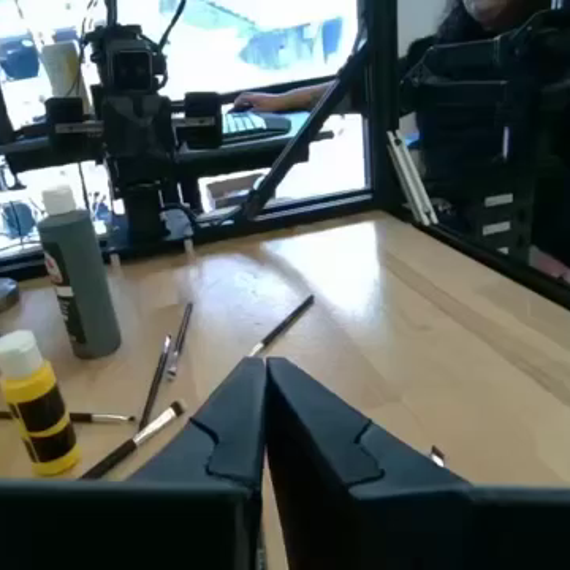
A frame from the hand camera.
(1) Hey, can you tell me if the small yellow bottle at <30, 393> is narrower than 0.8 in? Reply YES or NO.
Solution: NO
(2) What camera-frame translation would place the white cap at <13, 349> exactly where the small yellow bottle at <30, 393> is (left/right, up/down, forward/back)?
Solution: right: 0.3 in, then down: 1.2 in, then forward: 0.4 in
